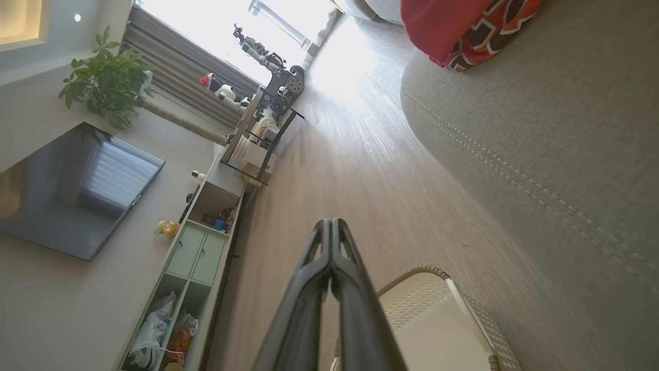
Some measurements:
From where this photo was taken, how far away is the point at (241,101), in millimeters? 3403
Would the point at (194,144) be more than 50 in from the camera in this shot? yes
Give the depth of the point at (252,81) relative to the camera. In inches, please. 144.2
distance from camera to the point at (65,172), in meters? 1.961
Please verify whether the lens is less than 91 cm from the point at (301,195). no
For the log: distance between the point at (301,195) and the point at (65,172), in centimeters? 196.5
